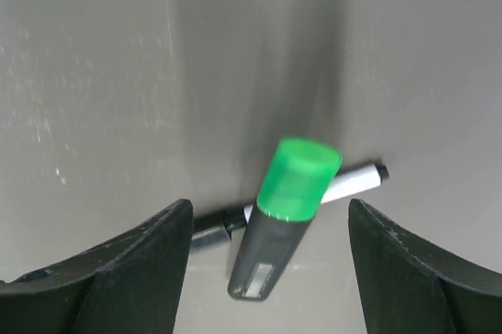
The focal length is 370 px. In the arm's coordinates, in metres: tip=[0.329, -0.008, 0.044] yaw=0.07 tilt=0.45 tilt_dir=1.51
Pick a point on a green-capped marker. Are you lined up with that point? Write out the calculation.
Green-capped marker: pixel (275, 227)
Going straight down, the gripper lands at: (270, 204)
Offset right in the picture ≈ 0.002 m
Offset up in the picture ≈ -0.012 m
Picture right, in the arm's axes = (cos(yaw), sin(yaw)) = (cos(0.07), sin(0.07)) = (0.998, 0.070)
Picture up, in the arm's axes = (-sin(yaw), cos(yaw)) = (-0.070, 0.998)
Move = offset right × picture right + offset up × picture up = 0.002 × (0.998, 0.070) + (-0.012) × (-0.070, 0.998) = (0.003, -0.012) m
New position = tip + move = (0.329, -0.008) + (0.003, -0.012) = (0.332, -0.020) m
Length of the move = √(0.003² + (-0.012)²) = 0.012 m
Lined up (within 0.02 m)? 0.012 < 0.02, so yes
